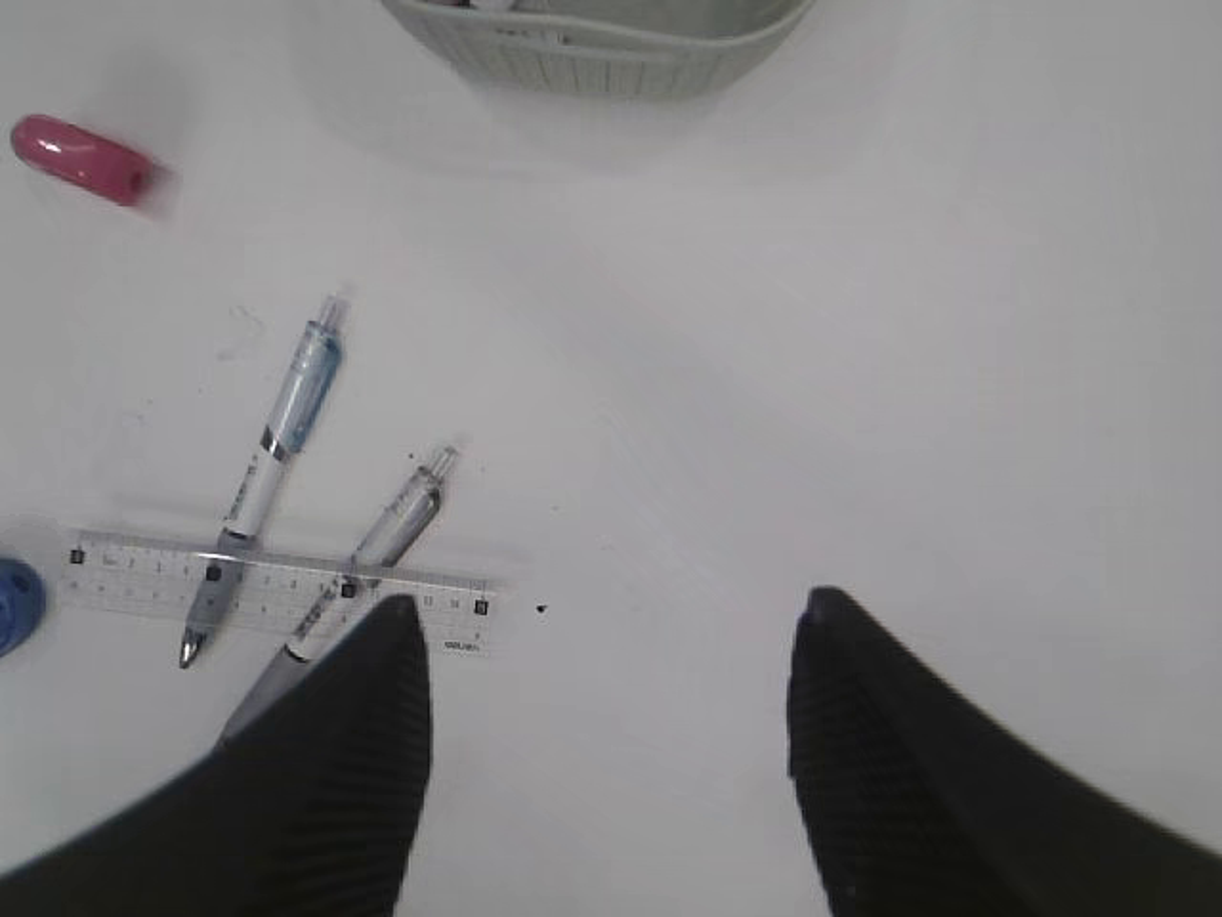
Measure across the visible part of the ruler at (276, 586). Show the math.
Physical size ≈ 3.0 cm
Endpoints: (271, 632), (280, 554)
Size in the image = √((280 - 271)² + (632 - 554)²) = 79 px
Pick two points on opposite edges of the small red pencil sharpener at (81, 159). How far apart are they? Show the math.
Physical size ≈ 1.9 cm
Endpoints: (71, 183), (92, 134)
Size in the image = √((92 - 71)² + (183 - 134)²) = 53 px
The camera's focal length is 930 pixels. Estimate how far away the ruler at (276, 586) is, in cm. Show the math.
Distance from the camera = focal length × physical size / size in the image = 930 × 3.0 / 79 = 35.3 cm
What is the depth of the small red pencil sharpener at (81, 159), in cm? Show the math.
Distance from the camera = focal length × physical size / size in the image = 930 × 1.9 / 53 = 33.3 cm
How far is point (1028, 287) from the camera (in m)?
0.364
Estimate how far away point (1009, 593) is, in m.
0.367
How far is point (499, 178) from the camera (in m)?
0.361
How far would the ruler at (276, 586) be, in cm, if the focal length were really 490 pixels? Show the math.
Distance from the camera = focal length × physical size / size in the image = 490 × 3.0 / 79 = 18.6 cm
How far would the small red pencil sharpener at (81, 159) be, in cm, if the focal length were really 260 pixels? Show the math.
Distance from the camera = focal length × physical size / size in the image = 260 × 1.9 / 53 = 9.3 cm
